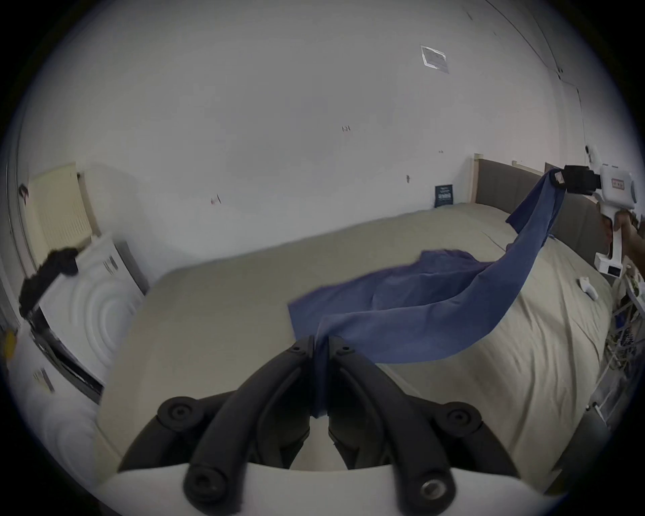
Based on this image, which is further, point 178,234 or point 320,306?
point 178,234

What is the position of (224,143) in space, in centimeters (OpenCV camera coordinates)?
(-41.8, -49.1, 64.8)

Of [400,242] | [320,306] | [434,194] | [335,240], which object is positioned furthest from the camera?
[434,194]

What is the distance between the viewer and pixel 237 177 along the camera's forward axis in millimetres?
733

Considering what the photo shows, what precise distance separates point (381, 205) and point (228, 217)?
774 millimetres

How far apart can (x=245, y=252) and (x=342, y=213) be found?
52.3cm

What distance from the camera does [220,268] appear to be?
2.405 ft

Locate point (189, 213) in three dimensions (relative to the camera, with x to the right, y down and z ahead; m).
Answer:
(-0.628, -0.213, 0.742)

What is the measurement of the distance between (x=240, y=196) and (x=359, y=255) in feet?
1.899

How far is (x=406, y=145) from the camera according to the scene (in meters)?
0.830

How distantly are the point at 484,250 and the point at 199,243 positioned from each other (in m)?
1.255

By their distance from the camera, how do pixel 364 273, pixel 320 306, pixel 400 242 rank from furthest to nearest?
pixel 400 242 > pixel 364 273 > pixel 320 306

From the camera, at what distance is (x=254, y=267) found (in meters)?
0.700

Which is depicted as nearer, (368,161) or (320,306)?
(320,306)

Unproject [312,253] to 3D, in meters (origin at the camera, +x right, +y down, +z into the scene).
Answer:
(-0.041, -0.019, 0.729)

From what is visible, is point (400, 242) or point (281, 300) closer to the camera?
point (281, 300)

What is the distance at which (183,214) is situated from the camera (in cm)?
73.7

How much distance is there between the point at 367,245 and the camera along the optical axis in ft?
2.354

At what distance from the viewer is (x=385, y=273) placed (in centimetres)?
54.8

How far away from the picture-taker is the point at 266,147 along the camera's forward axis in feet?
2.309

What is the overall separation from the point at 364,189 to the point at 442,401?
0.897 m

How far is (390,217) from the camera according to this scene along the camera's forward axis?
3.285 ft

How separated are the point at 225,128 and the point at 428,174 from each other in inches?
42.56
